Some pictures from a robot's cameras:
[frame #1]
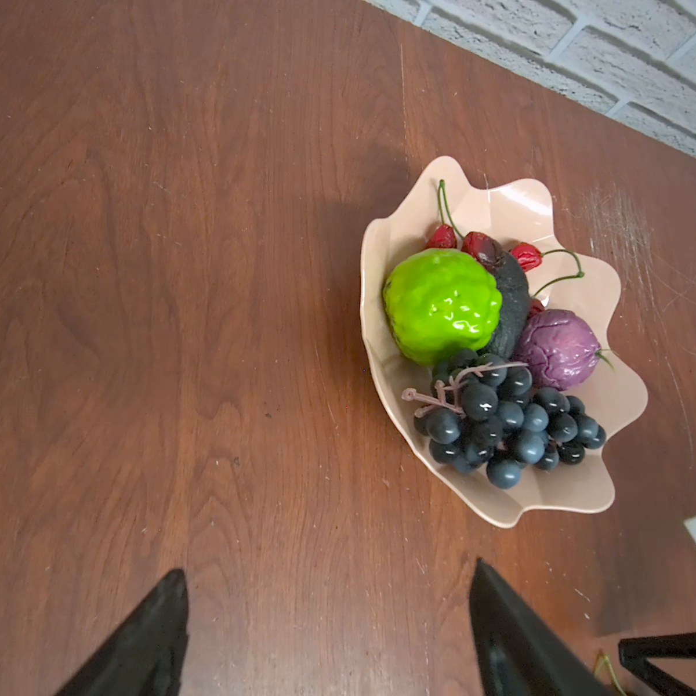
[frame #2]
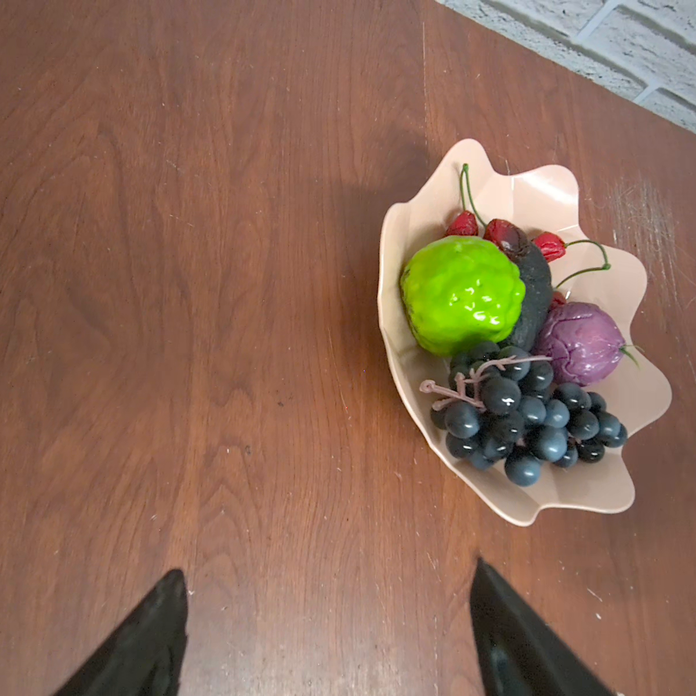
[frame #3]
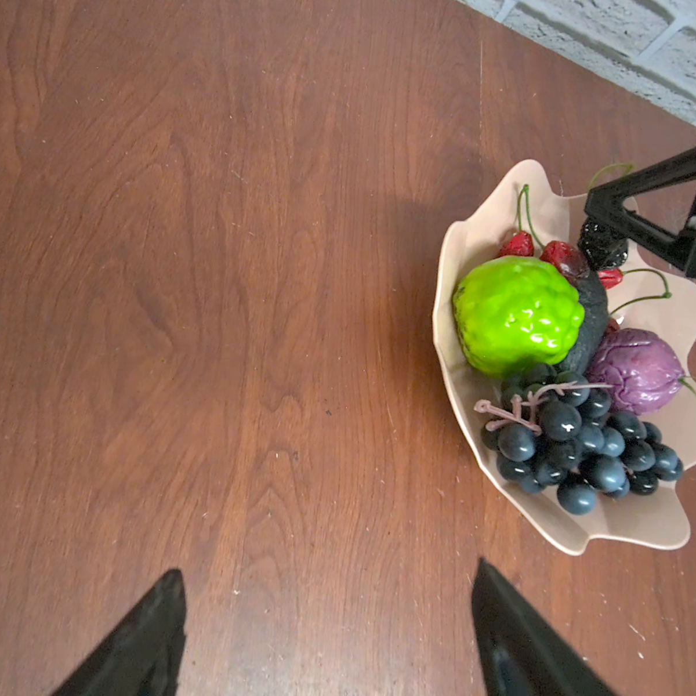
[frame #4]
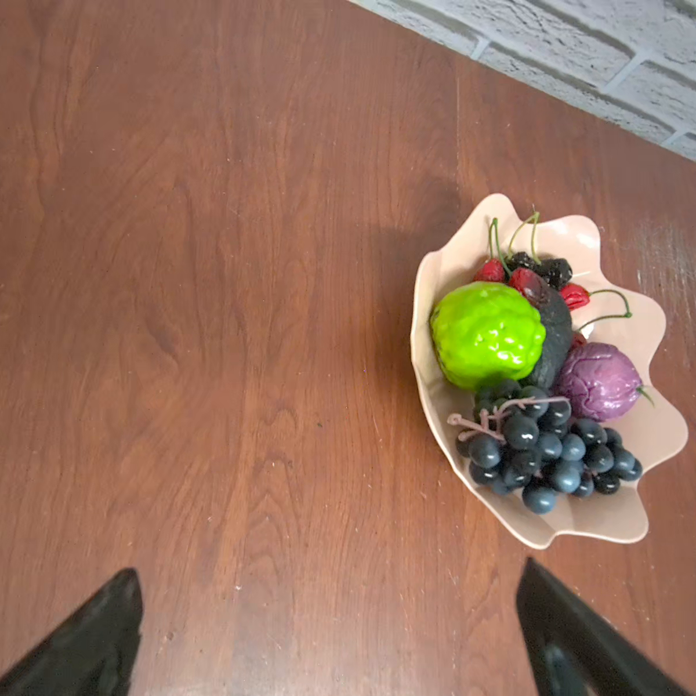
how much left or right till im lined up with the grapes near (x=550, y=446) Approximately 13.6 centimetres right.
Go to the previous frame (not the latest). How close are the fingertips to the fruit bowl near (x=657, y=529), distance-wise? Looks like 26.5 centimetres.
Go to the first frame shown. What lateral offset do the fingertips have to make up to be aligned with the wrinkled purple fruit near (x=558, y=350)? Roughly 17.2 centimetres right.
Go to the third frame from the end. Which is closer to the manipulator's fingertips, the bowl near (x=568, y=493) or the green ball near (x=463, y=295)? It's the green ball that's closer.
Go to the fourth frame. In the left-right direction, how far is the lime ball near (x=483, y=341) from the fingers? Just about 11.0 centimetres right.
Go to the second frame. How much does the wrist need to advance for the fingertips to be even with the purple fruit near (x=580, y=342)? The purple fruit near (x=580, y=342): 19.5 centimetres.
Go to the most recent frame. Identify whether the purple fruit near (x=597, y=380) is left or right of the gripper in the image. Pretty sure it's right.
